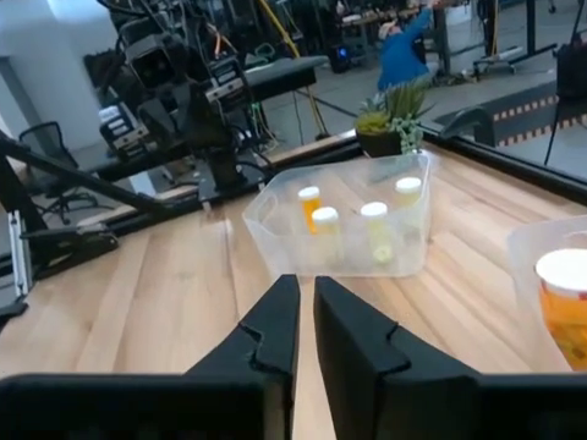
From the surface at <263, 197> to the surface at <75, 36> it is 5093 mm.
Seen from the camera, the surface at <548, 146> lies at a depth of 2731 mm.
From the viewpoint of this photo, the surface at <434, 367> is 60 mm away.
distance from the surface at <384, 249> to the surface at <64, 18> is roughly 5318 mm
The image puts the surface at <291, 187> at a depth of 575 mm.
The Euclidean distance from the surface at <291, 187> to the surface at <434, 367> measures 520 mm.
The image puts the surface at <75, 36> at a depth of 4426 mm.
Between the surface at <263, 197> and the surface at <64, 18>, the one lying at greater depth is the surface at <64, 18>.
